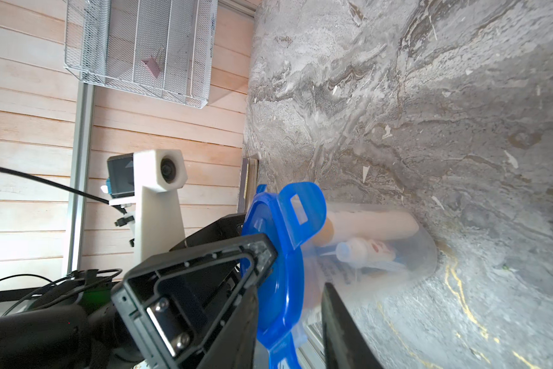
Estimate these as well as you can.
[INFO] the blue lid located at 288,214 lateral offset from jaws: 0.1 inches left
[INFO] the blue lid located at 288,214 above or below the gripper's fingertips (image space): above
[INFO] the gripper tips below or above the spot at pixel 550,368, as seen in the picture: above
